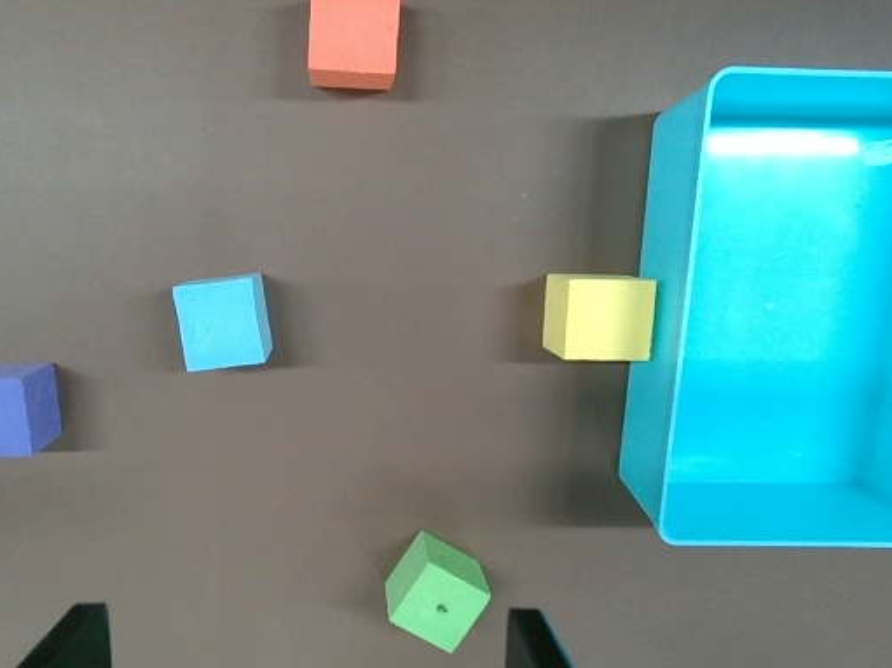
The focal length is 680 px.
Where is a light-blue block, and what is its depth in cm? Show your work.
Pixel: (220, 313)
Edge pixels: (216, 279), (230, 367)
Apparent span = √((230 − 216)² + (367 − 279)²) = 89 px
Physical span ≈ 6.4 cm
Distance from the camera = focal length × physical span ÷ apparent span = 680 × 6.4 ÷ 89 = 48.9 cm
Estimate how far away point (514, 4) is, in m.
0.497
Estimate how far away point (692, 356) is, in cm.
55.3
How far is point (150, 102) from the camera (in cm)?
50.8
